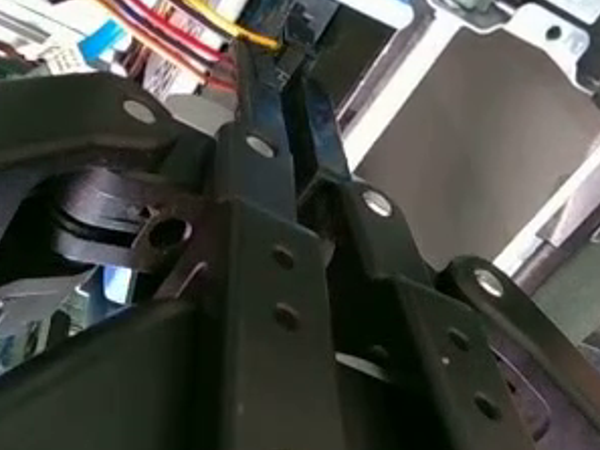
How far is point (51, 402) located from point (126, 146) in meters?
0.042

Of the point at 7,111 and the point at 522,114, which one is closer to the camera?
the point at 7,111

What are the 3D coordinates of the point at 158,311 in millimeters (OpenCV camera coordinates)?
(-16, 9, 87)

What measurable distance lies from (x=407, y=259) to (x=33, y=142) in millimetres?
55

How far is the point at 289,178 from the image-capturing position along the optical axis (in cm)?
11.6

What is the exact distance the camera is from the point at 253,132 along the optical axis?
120 millimetres

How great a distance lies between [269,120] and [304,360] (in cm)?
5.5

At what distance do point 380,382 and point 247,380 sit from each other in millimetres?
25

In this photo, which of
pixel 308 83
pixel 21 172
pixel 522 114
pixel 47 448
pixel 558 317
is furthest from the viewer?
pixel 522 114

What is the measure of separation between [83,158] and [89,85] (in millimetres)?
14

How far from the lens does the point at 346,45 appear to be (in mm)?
163

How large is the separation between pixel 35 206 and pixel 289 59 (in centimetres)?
6.8

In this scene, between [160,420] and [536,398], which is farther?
[536,398]

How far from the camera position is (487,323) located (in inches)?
4.45

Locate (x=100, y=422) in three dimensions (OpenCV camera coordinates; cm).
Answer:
(-1.8, 1.8, 7.2)

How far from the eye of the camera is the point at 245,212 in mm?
97

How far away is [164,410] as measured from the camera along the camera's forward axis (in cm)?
7.7

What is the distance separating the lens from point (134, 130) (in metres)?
0.107

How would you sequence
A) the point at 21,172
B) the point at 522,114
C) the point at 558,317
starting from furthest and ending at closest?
the point at 522,114
the point at 558,317
the point at 21,172

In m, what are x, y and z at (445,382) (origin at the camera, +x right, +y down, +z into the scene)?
(0.015, 0.016, 0.089)

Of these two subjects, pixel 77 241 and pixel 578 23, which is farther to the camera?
pixel 578 23

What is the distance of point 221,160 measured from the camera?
111mm

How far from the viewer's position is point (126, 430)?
7.2 centimetres
